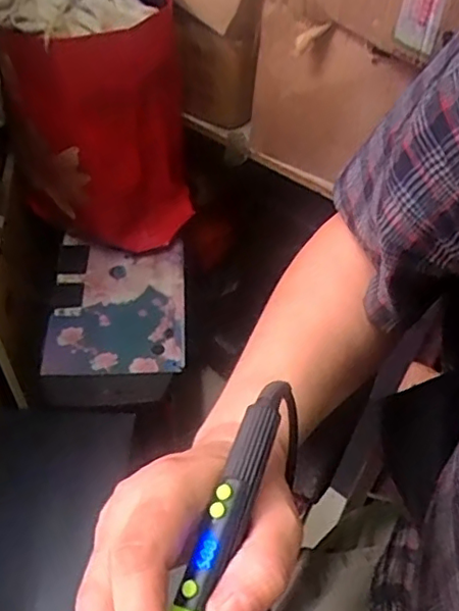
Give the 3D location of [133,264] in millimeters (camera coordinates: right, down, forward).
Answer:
(-161, -68, 1030)

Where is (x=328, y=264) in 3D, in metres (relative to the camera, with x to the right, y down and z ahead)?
(0.074, -0.030, 0.463)

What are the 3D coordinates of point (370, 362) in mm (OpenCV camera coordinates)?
(100, 41, 441)

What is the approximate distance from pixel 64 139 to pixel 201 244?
52.8cm

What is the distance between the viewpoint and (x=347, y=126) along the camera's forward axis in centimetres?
81.0

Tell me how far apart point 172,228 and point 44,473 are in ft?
1.513

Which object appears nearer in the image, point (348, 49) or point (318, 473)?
point (318, 473)

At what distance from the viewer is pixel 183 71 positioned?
36.11 inches

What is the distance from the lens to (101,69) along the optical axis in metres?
0.765

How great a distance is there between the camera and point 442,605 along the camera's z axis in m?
0.366

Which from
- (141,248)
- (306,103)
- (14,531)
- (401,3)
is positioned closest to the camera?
(401,3)

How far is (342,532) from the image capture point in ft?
1.690

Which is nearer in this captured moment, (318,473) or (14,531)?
(318,473)

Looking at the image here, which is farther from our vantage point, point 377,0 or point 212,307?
point 212,307

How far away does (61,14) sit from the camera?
77.7cm

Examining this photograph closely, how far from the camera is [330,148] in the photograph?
32.98 inches

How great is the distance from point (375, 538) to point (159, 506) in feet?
0.974

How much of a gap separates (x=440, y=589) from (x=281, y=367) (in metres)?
0.163

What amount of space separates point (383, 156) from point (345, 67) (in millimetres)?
407

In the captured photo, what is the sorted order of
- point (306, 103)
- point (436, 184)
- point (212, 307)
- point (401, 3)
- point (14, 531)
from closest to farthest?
point (436, 184) < point (401, 3) < point (14, 531) < point (306, 103) < point (212, 307)

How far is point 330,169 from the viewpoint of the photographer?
2.777 feet

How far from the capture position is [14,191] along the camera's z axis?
3.287ft

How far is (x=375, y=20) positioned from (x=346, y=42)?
80 millimetres
